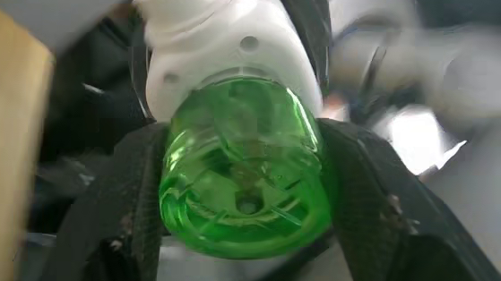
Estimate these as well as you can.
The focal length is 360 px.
open gripper how much for the green liquid bottle (inches)?
=> roughly 1.4 inches
Depth reading at the green liquid bottle (inches)?
=> roughly 3.1 inches
